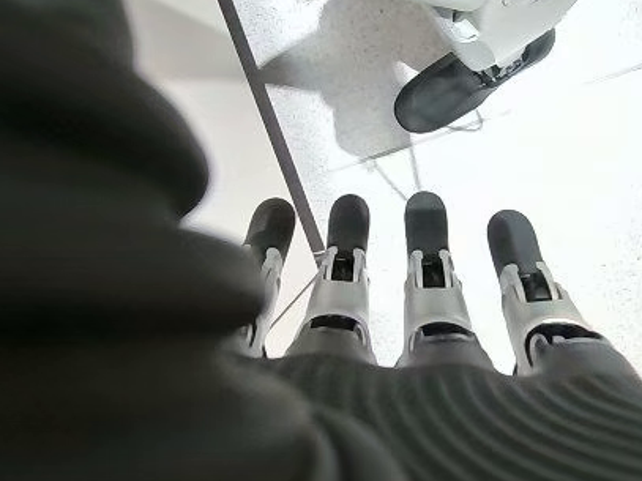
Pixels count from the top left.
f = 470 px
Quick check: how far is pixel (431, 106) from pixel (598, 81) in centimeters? 16.7
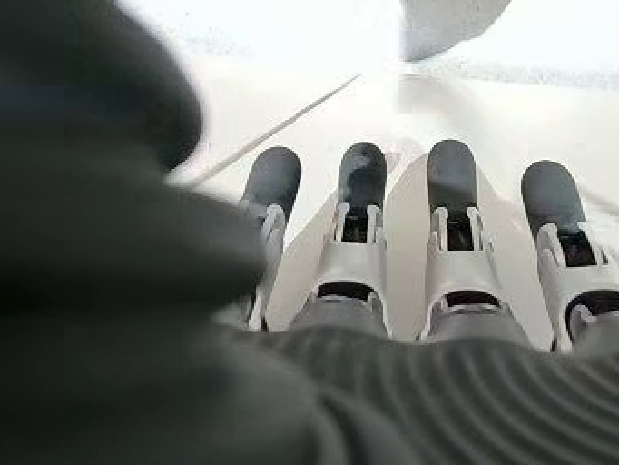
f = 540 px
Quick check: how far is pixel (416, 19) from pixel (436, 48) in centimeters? 3.4
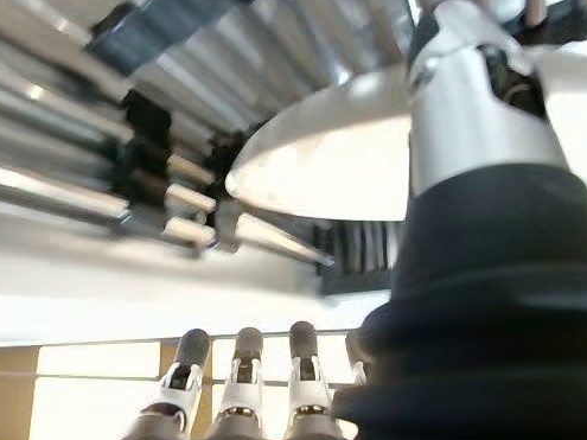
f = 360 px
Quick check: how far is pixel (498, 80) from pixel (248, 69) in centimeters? 11.0
